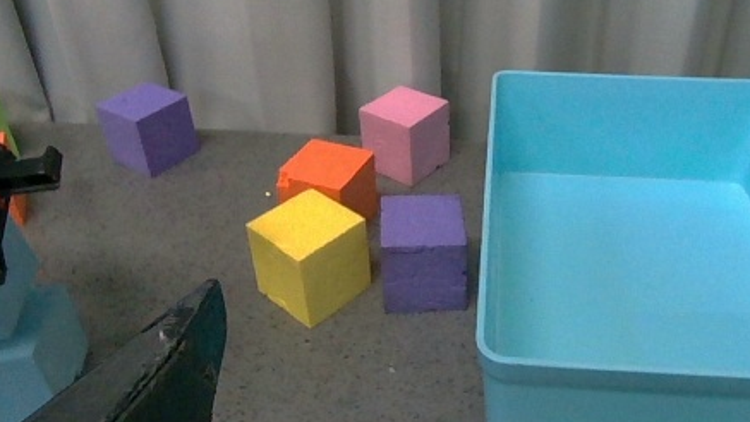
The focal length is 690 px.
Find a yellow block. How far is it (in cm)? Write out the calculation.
Pixel: (308, 244)
Edge pixels: (283, 204), (341, 306)
Size in pixels = sqrt((341 - 283)^2 + (306 - 204)^2) = 117 px
Real size ≈ 8.2 cm
Depth = focal length * real size / size in pixels = 690 * 8.2 / 117 = 48.4 cm
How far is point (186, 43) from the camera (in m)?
0.697
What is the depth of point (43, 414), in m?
0.071
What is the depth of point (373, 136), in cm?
63.3
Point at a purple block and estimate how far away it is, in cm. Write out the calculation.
Pixel: (423, 232)
Edge pixels: (424, 196), (424, 311)
Size in pixels = 311 - 196 = 115 px
Real size ≈ 8.1 cm
Depth = focal length * real size / size in pixels = 690 * 8.1 / 115 = 48.6 cm
